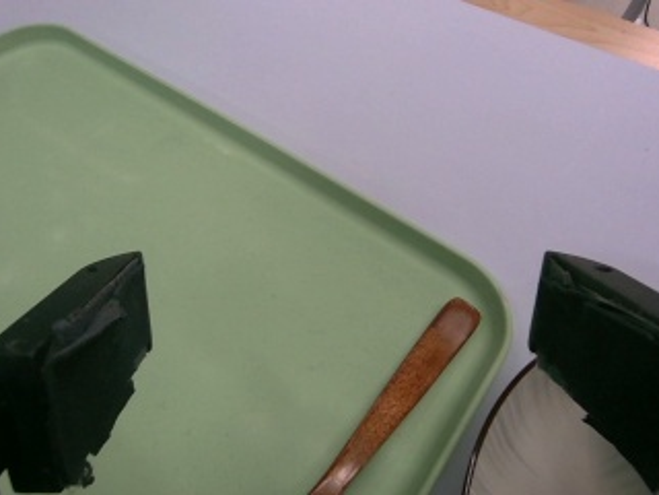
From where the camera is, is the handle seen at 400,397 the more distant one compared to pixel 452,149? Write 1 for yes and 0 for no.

0

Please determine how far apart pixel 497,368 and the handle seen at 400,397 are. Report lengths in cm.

around 4.0 cm

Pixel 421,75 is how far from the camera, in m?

around 0.308 m

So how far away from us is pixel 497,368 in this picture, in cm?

around 18.0 cm

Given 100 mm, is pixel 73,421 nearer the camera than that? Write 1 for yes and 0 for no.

1

